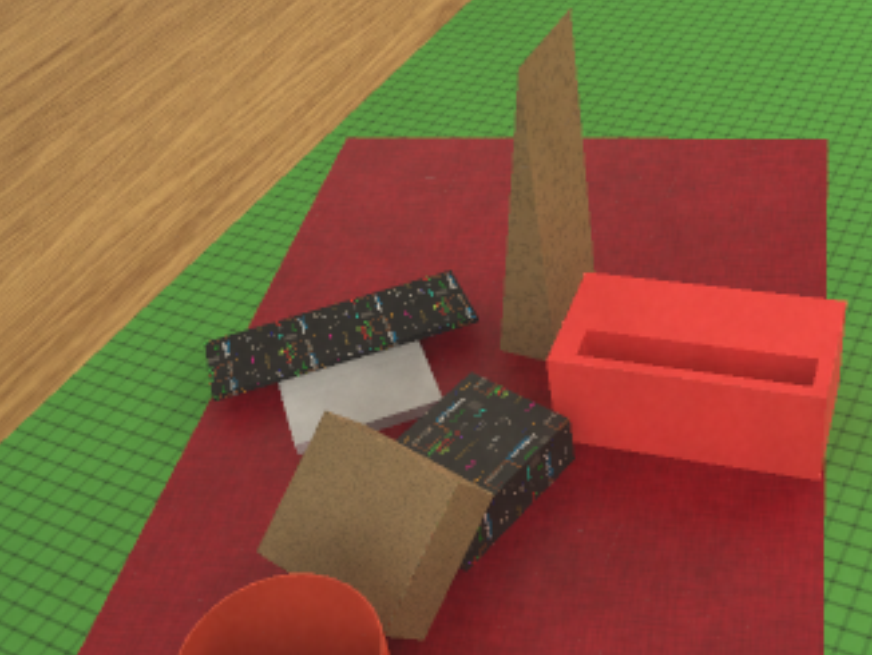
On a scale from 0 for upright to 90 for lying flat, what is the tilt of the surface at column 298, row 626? 4 degrees
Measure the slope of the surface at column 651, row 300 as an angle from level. 0 degrees
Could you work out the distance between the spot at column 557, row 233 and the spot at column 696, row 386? 13 cm
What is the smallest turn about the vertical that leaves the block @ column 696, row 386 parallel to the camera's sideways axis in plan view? 21 degrees
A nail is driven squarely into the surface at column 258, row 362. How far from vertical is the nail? 10 degrees
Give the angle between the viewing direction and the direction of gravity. 50 degrees
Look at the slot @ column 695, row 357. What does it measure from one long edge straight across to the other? 2 cm
